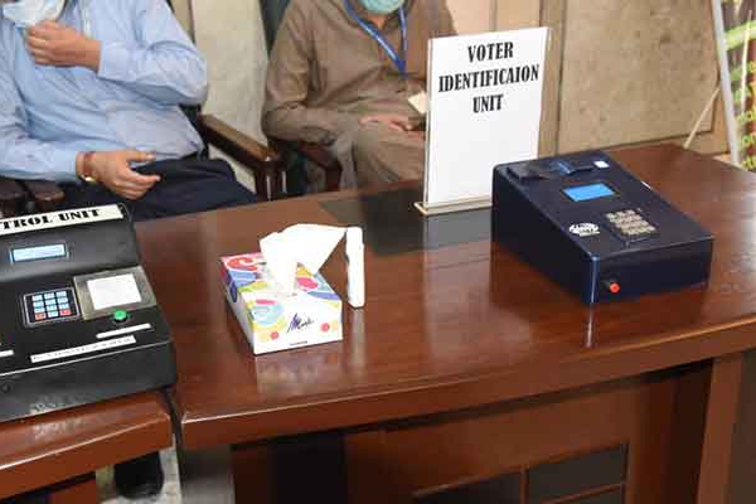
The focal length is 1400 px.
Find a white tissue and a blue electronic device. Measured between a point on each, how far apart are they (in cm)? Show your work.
White tissue: at (299, 251), depth: about 205.0 cm
Blue electronic device: at (596, 227), depth: about 210.9 cm
Gap in the image plane: about 45.0 cm
Depth gap = 210.9 - 205.0 = 5.9 cm
Distance = sqrt(gap in the image plane^2 + depth gap^2) = sqrt(45.0^2 + 5.9^2) = 45.4 cm
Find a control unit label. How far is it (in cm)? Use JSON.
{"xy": [28, 223], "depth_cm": 203.0}
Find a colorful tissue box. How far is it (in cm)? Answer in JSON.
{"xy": [280, 308], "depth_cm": 197.3}
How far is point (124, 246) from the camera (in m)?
2.041
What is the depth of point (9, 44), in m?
3.206
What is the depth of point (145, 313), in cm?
191.3
